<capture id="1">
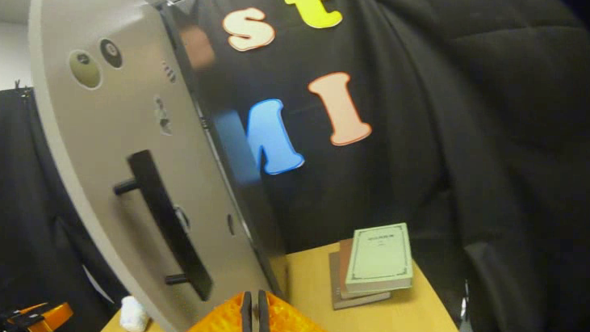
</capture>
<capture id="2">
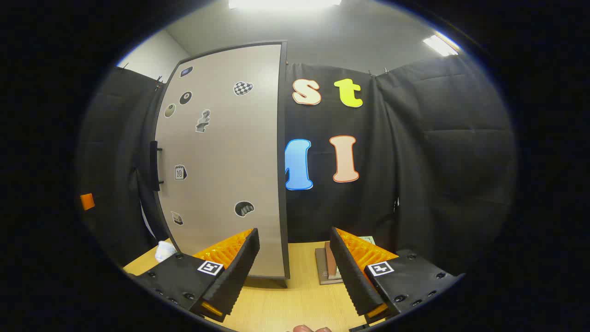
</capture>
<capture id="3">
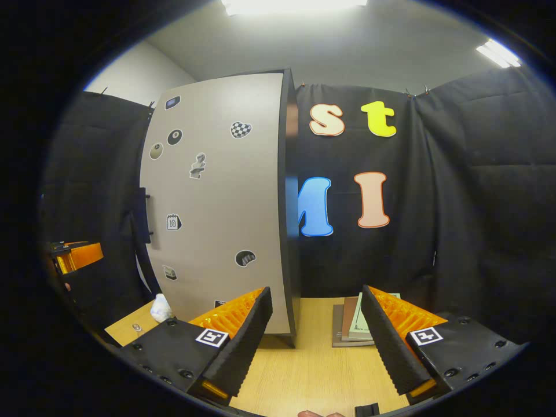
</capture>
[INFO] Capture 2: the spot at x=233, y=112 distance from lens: 29.7 cm.
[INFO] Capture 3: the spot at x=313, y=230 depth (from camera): 83.8 cm.
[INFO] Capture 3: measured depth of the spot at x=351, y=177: 82.7 cm.
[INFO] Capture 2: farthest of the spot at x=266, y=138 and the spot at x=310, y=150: The spot at x=310, y=150.
